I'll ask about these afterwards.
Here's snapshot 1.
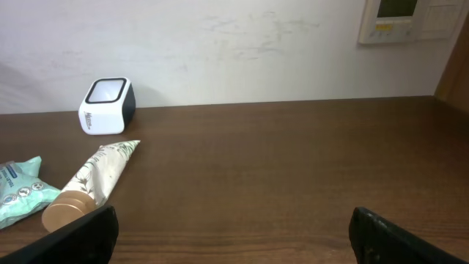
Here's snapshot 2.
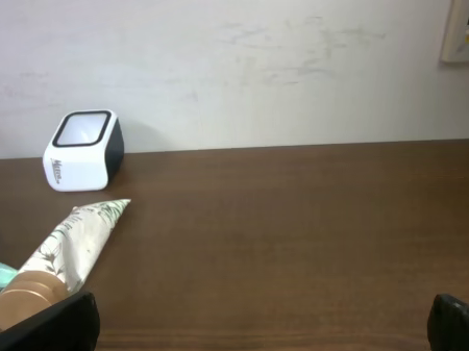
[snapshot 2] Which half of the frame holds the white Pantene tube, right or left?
left
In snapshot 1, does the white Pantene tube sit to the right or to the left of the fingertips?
left
